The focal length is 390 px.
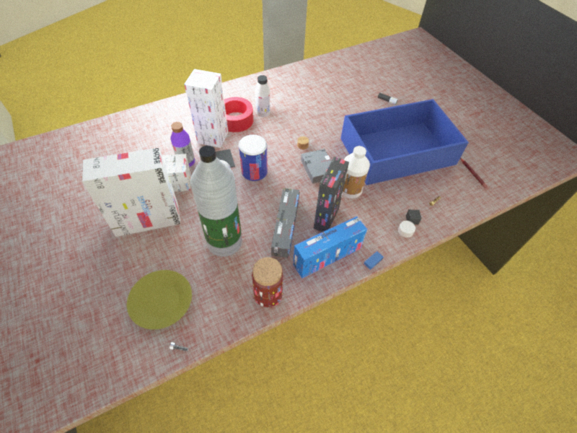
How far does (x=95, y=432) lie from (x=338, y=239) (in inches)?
45.00

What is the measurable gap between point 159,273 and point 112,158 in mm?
275

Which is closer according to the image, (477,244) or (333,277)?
(333,277)

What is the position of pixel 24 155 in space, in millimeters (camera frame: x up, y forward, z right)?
(175, 1120, -758)

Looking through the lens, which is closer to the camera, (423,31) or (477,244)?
(423,31)

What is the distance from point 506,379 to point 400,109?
3.652ft

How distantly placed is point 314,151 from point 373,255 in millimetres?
360

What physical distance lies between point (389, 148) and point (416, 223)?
0.915ft

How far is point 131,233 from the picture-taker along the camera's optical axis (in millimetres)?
974

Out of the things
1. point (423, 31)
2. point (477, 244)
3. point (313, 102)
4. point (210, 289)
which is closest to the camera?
point (210, 289)

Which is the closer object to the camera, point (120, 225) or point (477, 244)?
point (120, 225)

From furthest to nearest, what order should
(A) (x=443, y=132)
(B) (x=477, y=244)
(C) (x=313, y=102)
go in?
(B) (x=477, y=244) > (C) (x=313, y=102) > (A) (x=443, y=132)

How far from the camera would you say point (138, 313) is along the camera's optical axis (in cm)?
84.3

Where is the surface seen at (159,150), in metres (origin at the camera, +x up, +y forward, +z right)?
(0.145, 0.856, -0.284)

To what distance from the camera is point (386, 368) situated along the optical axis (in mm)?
1500

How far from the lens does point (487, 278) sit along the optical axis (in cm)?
174.1

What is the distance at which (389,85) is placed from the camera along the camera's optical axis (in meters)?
1.36

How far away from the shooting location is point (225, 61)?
265.2 cm

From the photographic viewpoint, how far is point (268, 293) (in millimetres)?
806

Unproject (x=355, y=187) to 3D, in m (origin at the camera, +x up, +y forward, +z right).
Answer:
(0.077, 1.025, 0.177)

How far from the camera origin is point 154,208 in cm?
92.4

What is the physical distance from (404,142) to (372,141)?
0.10 metres

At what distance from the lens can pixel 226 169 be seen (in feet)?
2.51
